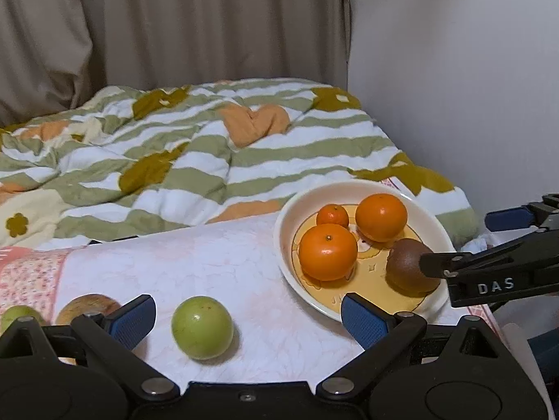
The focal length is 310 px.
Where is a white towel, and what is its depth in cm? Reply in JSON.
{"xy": [208, 254], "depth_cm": 33.7}
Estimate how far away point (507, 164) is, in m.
0.544
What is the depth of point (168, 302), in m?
0.296
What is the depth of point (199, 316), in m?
0.234
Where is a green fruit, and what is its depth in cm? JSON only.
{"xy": [202, 328], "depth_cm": 23.1}
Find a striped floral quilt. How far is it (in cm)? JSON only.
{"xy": [167, 164], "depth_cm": 72.1}
